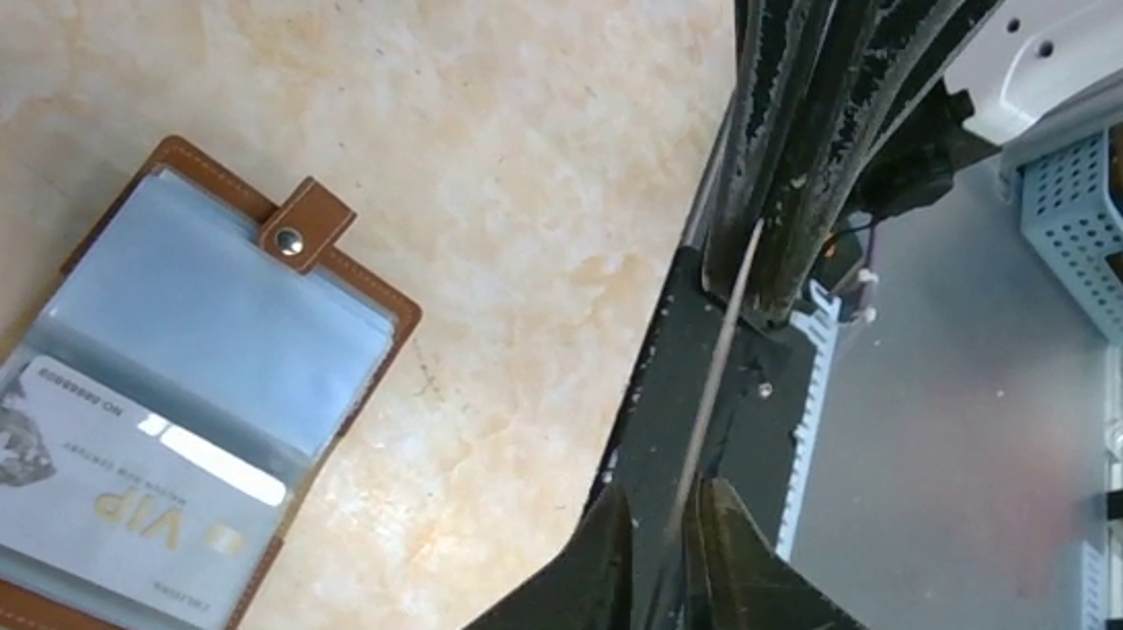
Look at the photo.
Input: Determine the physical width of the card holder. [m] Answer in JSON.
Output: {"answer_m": 0.101}
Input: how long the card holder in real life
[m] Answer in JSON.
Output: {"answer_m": 0.168}
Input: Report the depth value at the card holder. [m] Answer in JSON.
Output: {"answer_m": 0.265}
